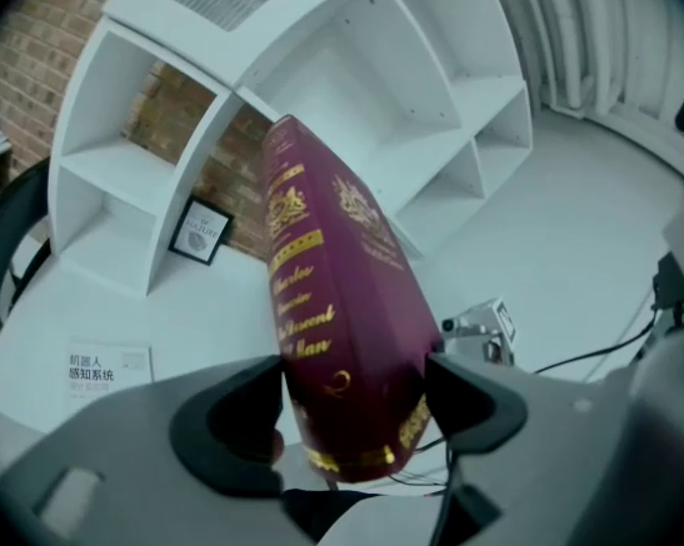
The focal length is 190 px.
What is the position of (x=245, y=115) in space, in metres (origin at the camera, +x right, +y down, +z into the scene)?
(-0.290, -0.461, 0.424)

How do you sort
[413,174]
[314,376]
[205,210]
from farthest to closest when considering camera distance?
1. [205,210]
2. [413,174]
3. [314,376]

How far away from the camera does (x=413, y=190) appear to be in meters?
0.428

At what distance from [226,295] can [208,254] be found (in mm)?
160

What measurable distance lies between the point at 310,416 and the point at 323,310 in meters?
0.062

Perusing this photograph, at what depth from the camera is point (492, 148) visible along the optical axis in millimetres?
554

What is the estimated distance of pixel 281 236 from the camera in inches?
4.51

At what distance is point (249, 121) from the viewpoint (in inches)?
17.36

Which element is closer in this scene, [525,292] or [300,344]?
[300,344]

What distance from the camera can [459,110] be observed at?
313 mm

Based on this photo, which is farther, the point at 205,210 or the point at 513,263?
the point at 513,263

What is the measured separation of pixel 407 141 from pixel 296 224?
566 millimetres

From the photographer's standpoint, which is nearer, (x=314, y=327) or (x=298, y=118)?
(x=314, y=327)

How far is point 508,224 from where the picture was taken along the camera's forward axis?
2.406 ft

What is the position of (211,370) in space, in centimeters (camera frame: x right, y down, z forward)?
(-6.5, 4.9, 7.8)

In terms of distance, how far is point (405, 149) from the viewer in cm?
47.4

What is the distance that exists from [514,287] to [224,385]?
39.36 inches

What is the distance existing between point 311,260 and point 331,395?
0.237 feet

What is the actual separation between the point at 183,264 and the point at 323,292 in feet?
2.204

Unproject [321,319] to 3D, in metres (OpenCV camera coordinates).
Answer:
(-0.010, 0.024, 0.097)

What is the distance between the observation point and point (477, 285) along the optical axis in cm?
77.3

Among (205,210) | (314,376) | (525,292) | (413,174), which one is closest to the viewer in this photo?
(314,376)

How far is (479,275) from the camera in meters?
0.774
